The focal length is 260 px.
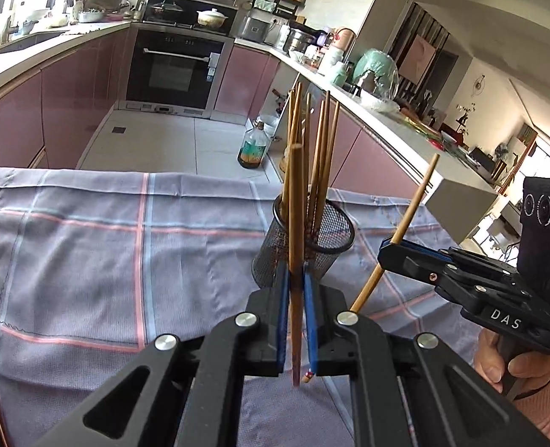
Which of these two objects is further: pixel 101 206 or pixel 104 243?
pixel 101 206

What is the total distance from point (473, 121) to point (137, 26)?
17.939ft

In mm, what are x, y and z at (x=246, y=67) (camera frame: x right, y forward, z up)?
(-264, 1914, 1308)

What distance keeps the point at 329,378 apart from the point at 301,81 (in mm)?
1642

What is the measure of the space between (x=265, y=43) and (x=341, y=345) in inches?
98.27

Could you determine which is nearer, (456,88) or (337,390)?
(337,390)

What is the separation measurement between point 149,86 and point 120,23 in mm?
661

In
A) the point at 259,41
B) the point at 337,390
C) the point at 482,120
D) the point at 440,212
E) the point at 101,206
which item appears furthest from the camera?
the point at 482,120

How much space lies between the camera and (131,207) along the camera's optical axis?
302mm

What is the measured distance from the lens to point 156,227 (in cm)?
29.8

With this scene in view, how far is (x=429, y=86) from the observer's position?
124.96 inches

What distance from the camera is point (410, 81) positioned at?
297.0 centimetres

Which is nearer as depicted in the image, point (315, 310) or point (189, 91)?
point (315, 310)

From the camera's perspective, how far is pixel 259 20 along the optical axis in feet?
5.634

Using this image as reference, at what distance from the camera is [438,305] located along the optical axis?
0.355 m

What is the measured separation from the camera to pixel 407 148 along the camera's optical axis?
0.733m

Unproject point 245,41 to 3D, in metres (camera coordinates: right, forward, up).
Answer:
(-0.275, 1.772, 1.494)

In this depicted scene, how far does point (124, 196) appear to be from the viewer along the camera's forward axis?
30.7cm

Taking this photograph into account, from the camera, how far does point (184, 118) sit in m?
2.082

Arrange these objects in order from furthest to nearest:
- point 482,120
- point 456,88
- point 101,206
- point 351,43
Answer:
point 482,120 → point 456,88 → point 351,43 → point 101,206

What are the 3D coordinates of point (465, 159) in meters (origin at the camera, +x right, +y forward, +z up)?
(1.509, 1.631, 0.481)

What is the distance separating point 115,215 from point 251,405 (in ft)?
0.856

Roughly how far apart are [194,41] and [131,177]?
1932 millimetres
